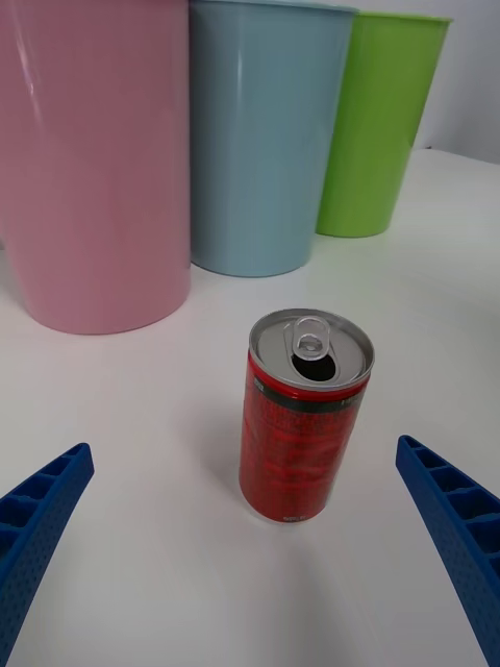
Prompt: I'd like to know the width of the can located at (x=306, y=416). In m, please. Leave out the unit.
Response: 0.051

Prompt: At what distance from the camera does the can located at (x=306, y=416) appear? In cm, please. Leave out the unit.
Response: 16.2

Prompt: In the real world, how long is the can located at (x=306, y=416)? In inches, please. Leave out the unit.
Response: 4.3

